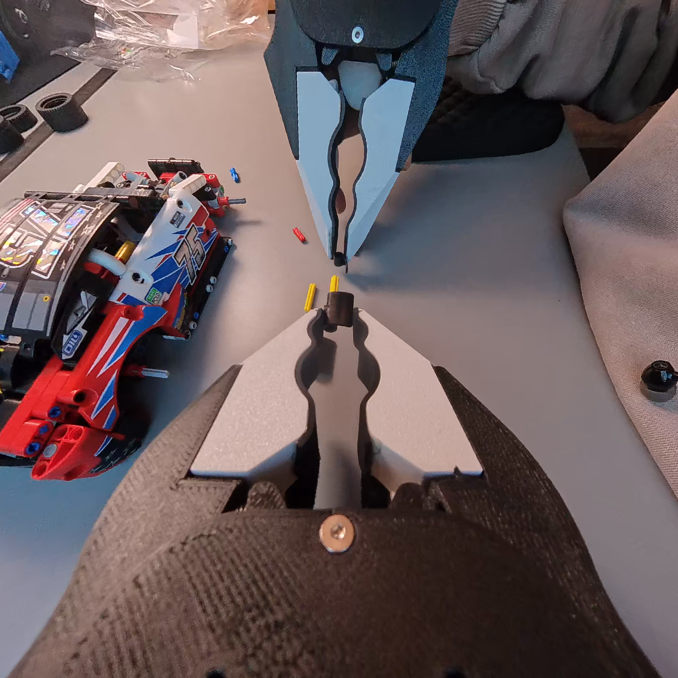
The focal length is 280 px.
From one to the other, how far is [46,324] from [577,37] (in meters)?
0.388

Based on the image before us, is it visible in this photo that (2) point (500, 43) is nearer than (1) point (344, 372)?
No

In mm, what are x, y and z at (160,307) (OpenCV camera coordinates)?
(-107, -19, 170)

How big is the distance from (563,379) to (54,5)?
75.8 centimetres

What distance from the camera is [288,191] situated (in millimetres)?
265

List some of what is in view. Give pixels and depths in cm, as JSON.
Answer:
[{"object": "blue pin", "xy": [234, 175], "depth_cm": 27.5}, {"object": "black connector", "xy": [340, 310], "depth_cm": 15.0}, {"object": "grey sleeve", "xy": [623, 275], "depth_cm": 16.9}, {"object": "red pin", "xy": [299, 235], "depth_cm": 23.2}, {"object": "yellow axle", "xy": [333, 284], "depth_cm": 16.5}]

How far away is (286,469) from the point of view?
0.226ft

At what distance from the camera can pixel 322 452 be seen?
15.8 cm

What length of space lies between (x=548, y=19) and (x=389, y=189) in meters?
0.177

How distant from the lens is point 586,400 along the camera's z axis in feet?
0.528

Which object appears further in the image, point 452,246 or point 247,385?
point 452,246

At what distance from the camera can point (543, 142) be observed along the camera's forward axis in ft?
0.856

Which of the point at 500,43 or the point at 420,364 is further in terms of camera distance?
the point at 500,43

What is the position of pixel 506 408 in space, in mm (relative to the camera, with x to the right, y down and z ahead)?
(95, 40, 162)

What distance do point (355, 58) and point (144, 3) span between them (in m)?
0.445

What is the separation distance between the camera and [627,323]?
16.1 cm

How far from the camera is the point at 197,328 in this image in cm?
20.2

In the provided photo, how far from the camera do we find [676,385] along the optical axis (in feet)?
0.454
